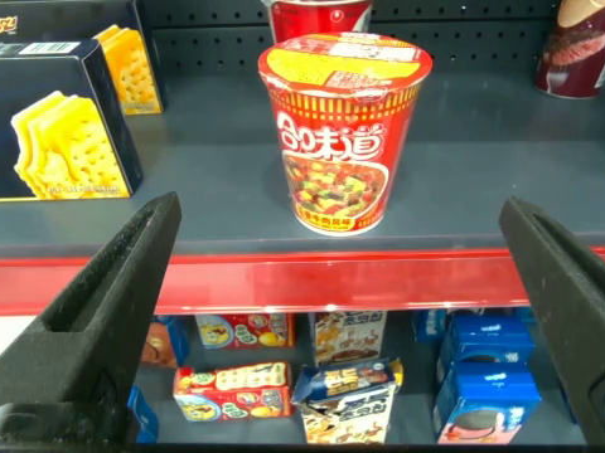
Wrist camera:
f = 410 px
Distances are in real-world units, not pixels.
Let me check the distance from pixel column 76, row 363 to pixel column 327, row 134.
0.157 metres
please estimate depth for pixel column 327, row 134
0.201 metres
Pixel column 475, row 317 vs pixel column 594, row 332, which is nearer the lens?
pixel column 594, row 332
